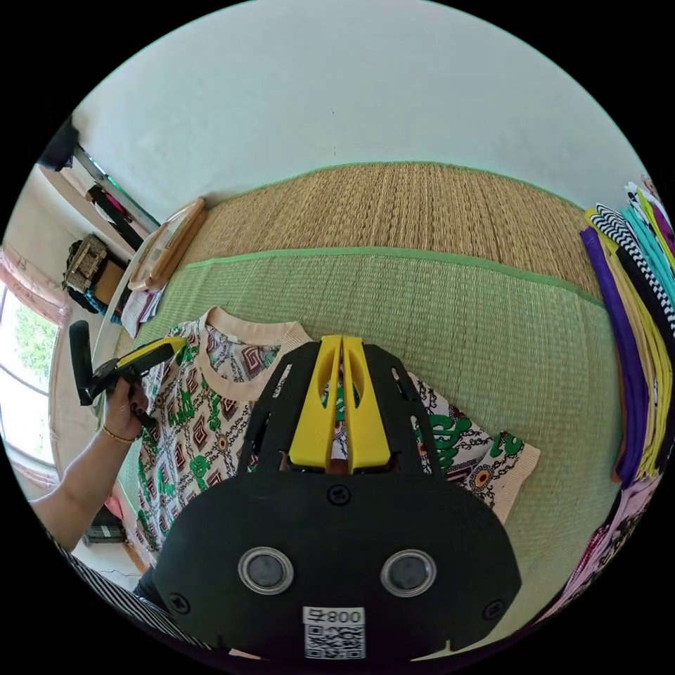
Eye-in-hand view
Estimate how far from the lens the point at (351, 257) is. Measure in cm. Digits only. 23.5
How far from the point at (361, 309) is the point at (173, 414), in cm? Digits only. 35.7
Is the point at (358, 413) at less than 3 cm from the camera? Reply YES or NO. NO.
